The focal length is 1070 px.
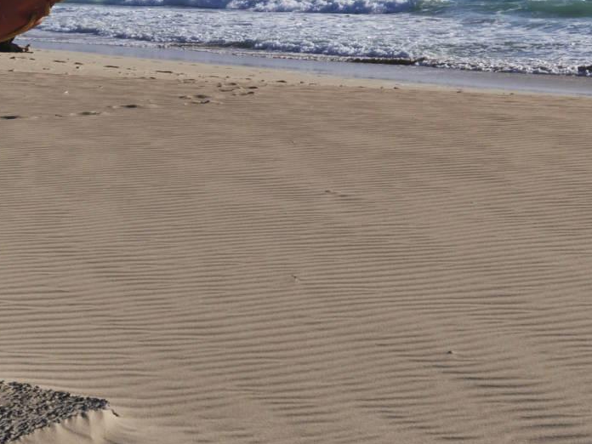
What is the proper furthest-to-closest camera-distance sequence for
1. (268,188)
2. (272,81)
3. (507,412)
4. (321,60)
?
(321,60)
(272,81)
(268,188)
(507,412)

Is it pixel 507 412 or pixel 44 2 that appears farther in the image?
pixel 507 412

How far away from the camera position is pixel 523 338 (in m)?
4.96

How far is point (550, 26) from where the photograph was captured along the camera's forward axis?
913 inches

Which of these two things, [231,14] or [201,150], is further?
[231,14]

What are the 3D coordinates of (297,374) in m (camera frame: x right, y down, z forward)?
(0.01, 0.64, 4.61)

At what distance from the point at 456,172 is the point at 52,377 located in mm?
4368

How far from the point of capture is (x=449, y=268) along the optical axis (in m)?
5.94

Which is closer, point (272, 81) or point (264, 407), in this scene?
point (264, 407)

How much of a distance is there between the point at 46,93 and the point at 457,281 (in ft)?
23.6

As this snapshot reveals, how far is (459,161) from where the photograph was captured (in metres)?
8.53

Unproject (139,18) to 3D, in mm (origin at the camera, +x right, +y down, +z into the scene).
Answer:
(-3863, -5048, 26074)

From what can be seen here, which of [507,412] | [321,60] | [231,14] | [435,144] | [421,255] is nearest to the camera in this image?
[507,412]

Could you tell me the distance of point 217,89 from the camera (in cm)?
1234

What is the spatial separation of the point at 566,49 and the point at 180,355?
51.1 ft

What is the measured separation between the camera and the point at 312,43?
2011cm

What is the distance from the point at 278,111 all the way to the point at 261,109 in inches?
9.6

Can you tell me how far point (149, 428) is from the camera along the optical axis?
409 centimetres

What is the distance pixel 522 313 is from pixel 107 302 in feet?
6.76

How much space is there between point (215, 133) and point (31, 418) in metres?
5.88

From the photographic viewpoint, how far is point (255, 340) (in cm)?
498

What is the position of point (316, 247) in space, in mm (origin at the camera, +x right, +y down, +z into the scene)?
(123, 145, 6285)

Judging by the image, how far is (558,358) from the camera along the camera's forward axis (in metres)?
4.73
